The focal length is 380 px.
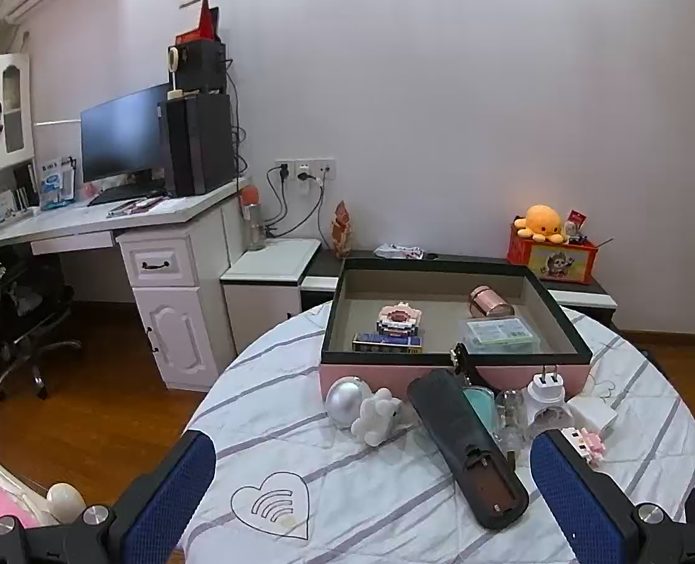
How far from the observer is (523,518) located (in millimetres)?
233

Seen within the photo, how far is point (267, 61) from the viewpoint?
4.452 ft

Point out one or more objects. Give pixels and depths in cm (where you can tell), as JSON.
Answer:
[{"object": "box", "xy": [384, 376], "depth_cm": 35.7}, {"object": "clear packet", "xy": [498, 334]}]

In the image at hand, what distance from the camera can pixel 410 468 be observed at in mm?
291

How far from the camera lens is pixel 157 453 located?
3.689ft

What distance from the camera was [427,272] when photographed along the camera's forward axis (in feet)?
1.836

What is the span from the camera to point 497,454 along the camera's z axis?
265mm

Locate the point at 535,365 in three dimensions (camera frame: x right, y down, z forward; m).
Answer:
(0.186, 0.080, 0.340)

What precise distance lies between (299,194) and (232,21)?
85.0cm

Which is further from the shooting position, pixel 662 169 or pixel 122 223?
pixel 662 169

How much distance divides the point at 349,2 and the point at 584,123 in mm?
1063

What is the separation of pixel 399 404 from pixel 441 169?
1.317 meters

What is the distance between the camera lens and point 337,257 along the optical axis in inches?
61.23

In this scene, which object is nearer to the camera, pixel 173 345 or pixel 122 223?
pixel 122 223

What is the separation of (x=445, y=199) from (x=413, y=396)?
51.73 inches

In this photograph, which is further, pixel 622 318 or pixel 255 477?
pixel 622 318

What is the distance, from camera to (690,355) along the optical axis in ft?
4.789

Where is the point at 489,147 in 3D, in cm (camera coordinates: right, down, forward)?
(55.8, -55.4, 139.4)
